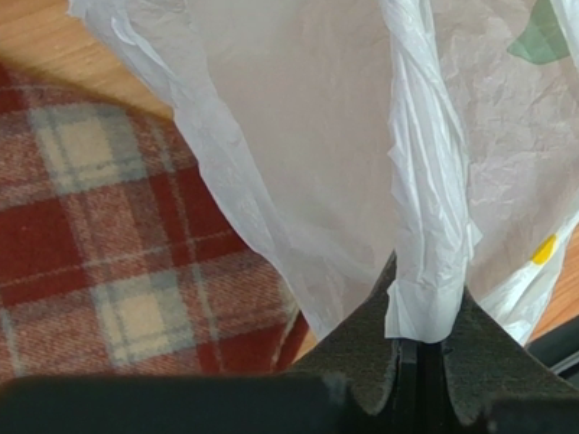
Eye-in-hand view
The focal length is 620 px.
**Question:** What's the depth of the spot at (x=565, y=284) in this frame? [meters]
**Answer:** The spot at (x=565, y=284) sits about 0.408 m away.

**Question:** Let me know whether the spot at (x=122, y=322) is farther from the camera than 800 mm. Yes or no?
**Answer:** No

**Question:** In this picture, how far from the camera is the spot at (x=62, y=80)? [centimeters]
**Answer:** About 34.9 cm.

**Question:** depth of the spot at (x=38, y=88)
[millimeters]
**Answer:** Somewhere near 325 mm.

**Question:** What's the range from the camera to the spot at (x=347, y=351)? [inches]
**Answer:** The camera is 3.4 in from the spot at (x=347, y=351).

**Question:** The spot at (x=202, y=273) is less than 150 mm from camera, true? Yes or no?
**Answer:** No

